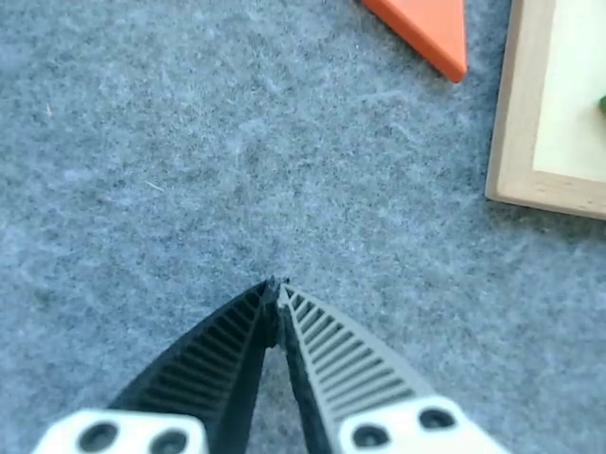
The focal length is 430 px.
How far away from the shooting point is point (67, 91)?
135mm

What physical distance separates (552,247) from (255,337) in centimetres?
9.3

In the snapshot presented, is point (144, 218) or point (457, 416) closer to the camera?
point (457, 416)

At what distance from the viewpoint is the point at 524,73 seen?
124 mm

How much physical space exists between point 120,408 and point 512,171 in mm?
114

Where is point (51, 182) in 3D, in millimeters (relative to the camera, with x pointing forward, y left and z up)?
(133, 78, 14)

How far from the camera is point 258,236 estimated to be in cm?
13.1

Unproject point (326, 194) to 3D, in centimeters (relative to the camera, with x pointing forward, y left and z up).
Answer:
(13.1, -0.7, 1.0)

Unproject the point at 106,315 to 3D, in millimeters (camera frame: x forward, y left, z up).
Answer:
(130, 59, -27)

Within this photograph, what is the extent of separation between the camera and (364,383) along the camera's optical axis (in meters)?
0.083

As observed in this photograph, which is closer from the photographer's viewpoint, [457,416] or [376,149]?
[457,416]

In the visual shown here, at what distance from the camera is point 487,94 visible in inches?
5.23

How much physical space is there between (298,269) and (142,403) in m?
0.062

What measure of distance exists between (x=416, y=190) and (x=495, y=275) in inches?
1.37

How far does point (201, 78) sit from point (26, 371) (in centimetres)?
10.4

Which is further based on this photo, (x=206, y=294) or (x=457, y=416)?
(x=206, y=294)

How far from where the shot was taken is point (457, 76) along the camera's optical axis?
126 millimetres

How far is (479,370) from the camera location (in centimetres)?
12.7

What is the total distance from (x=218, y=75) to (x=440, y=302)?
9.8cm

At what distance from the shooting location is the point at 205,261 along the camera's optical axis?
5.15 inches

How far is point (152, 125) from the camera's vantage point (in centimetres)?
13.4
